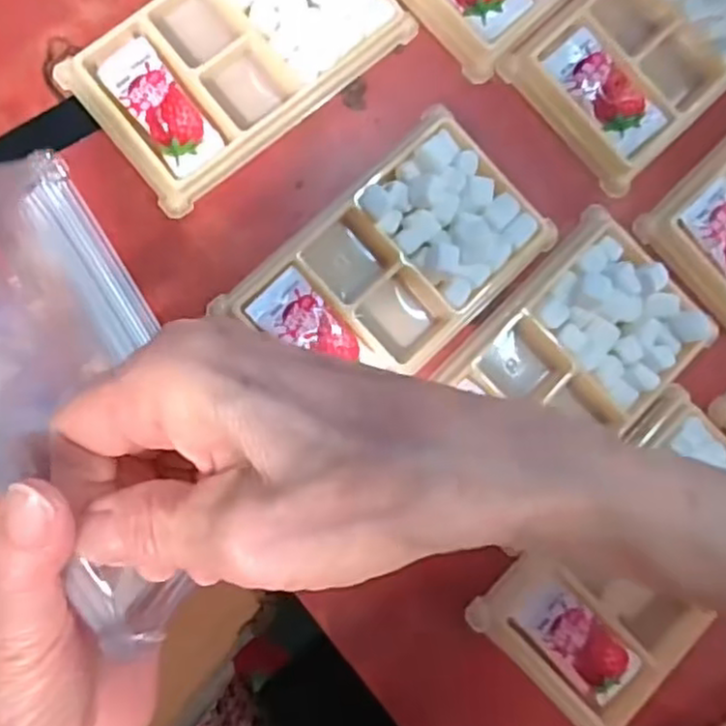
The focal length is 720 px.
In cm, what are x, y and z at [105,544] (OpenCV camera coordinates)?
(-6.5, 4.5, 17.2)

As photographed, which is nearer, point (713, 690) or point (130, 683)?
point (130, 683)

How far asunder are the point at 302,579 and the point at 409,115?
231 millimetres

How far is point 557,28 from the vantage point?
326 mm

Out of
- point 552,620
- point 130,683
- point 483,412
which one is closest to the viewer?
point 483,412

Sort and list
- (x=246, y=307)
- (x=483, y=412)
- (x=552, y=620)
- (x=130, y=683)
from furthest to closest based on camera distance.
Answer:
(x=552, y=620) → (x=246, y=307) → (x=130, y=683) → (x=483, y=412)

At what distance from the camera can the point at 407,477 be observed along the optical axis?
15.1 centimetres

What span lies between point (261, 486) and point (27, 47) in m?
0.234

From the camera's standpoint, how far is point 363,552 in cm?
15.2

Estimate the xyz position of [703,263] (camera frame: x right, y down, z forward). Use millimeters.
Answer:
(145, -45, 341)

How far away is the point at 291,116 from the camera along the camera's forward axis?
29.5 cm

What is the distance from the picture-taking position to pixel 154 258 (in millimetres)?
282

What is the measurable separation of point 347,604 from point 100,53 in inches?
9.78

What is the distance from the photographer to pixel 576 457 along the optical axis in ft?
0.546

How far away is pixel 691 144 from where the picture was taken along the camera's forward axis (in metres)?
0.350

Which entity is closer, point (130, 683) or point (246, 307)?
point (130, 683)

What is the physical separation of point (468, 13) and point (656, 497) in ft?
0.771

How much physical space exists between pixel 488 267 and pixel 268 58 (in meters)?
0.128

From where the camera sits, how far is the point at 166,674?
34.3 cm

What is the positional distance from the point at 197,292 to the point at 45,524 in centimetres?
14.4

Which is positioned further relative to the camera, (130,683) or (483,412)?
(130,683)

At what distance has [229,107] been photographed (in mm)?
294

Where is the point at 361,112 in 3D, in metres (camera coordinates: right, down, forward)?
(-0.003, -0.111, 0.314)
